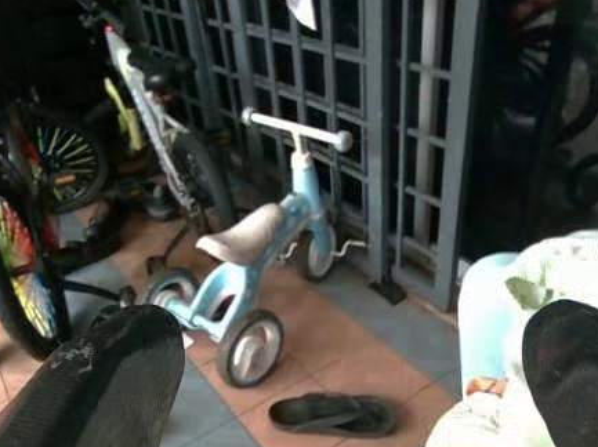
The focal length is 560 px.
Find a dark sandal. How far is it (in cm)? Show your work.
Location: (333, 411)
Opposite edges: (270, 410), (396, 417)
Size in pixels = √((396 − 270)² + (417 − 410)²) = 126 px
True size ≈ 25.4 cm
Distance = focal length × true size ÷ size in pixels = 560 × 25.4 ÷ 126 = 112.9 cm
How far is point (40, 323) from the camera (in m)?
1.261
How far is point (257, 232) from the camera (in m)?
1.225
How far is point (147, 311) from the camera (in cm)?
8.9
